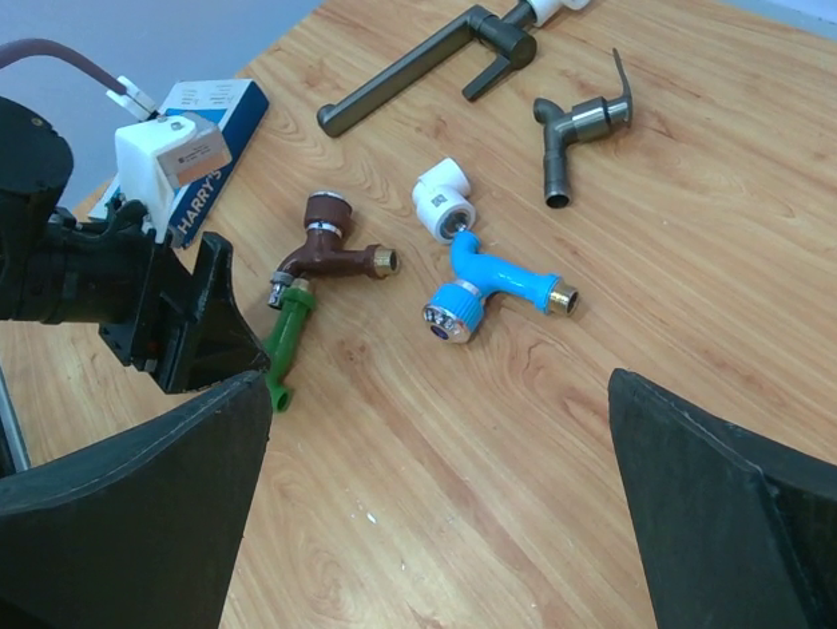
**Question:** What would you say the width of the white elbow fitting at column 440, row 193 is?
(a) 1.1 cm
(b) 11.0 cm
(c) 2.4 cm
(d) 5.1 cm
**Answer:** d

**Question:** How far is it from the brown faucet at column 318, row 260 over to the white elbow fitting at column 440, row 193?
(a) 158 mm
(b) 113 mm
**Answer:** b

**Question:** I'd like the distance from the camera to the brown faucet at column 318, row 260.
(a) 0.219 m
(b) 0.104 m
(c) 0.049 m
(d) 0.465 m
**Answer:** d

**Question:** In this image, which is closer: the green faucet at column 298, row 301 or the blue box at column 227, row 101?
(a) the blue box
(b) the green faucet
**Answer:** b

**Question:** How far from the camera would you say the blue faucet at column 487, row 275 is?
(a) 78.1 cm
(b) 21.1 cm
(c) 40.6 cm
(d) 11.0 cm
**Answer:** c

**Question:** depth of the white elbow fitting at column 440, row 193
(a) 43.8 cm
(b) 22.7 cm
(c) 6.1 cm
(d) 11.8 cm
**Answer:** a

